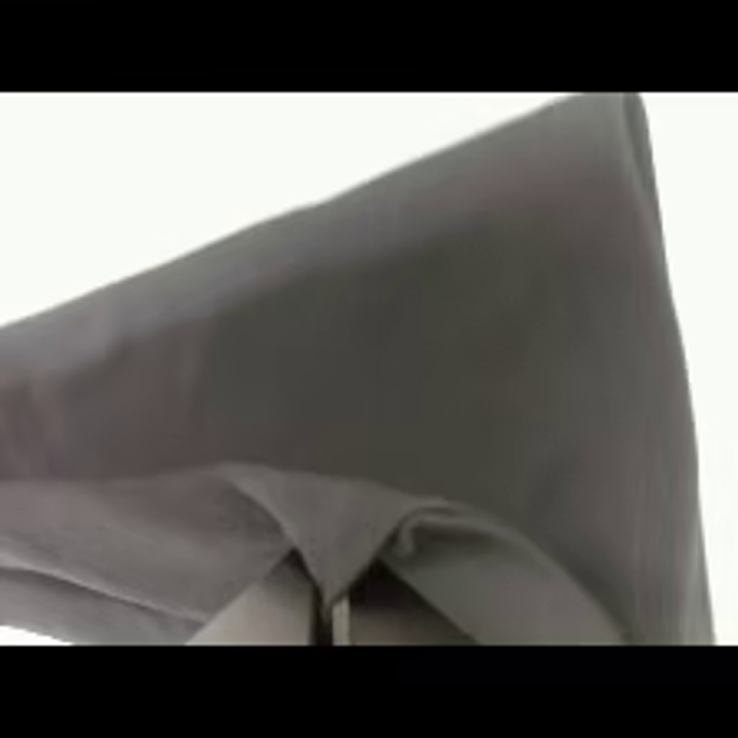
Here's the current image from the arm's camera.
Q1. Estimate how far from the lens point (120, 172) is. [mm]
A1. 307 mm.

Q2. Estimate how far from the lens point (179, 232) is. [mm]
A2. 292 mm.

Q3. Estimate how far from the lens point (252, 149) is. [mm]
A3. 258 mm.

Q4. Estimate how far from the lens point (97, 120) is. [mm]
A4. 308 mm.

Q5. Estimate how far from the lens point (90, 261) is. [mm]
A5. 334 mm.

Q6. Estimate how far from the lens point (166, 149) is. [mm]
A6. 286 mm.

